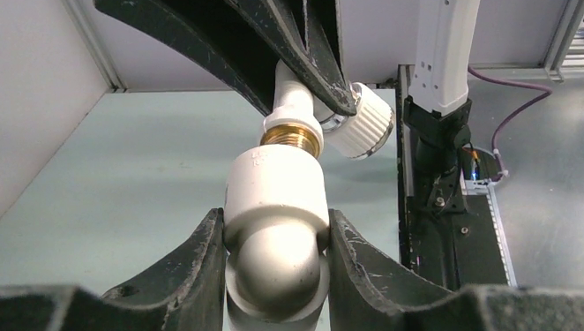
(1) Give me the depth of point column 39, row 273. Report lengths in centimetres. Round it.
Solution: 59 centimetres
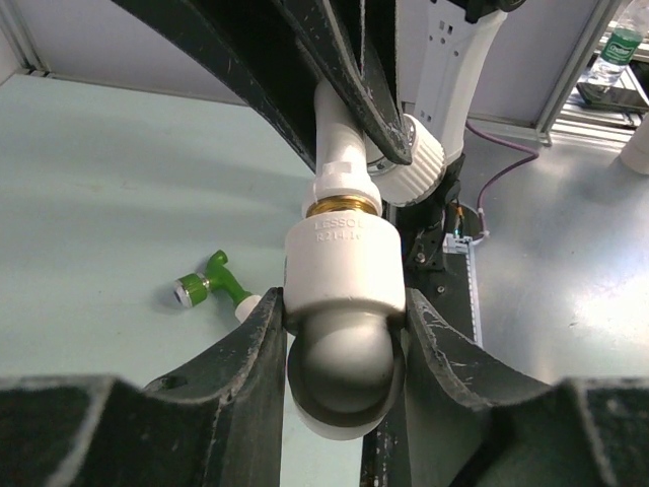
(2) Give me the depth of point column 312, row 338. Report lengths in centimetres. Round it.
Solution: 12 centimetres
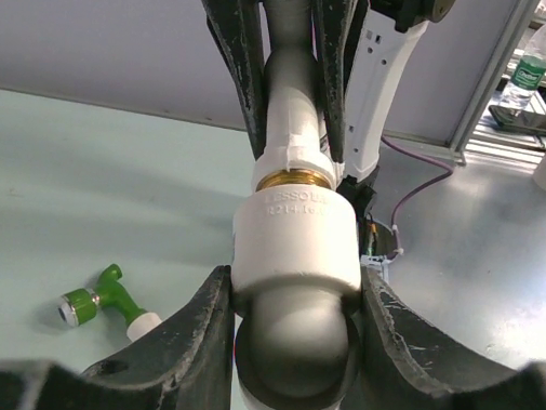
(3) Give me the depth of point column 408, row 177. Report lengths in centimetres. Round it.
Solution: 83 centimetres
